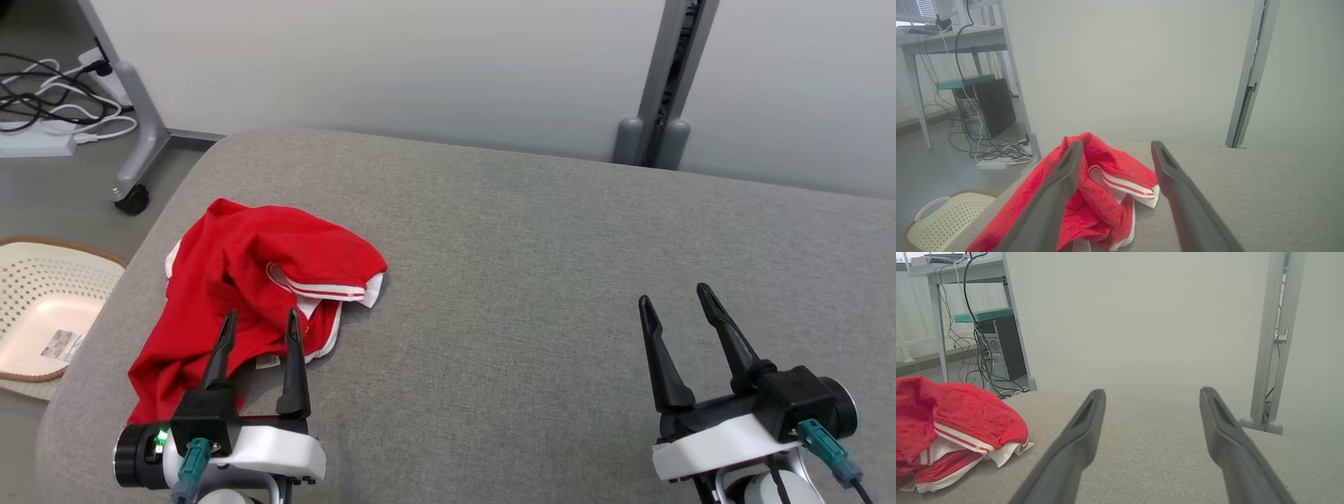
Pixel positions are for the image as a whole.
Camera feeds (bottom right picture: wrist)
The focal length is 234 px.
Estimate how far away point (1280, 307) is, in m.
0.58
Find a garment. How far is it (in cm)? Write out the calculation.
Position in the image: (940, 421)
Edges: (898, 378), (941, 489)
Size in pixels = sqrt((941 - 898)^2 + (489 - 378)^2) = 119 px
True size ≈ 14.7 cm
Depth = focal length * true size / size in pixels = 234 * 14.7 / 119 = 28.9 cm
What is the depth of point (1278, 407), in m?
0.64
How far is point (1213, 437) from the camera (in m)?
0.09
